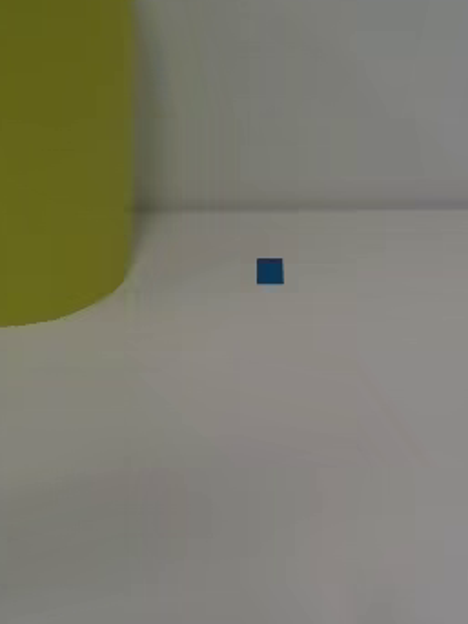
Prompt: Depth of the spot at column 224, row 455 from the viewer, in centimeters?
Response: 35.7

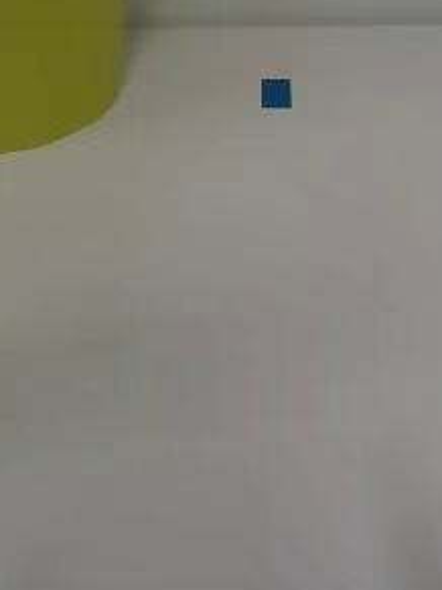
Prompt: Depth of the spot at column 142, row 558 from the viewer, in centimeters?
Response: 27.4

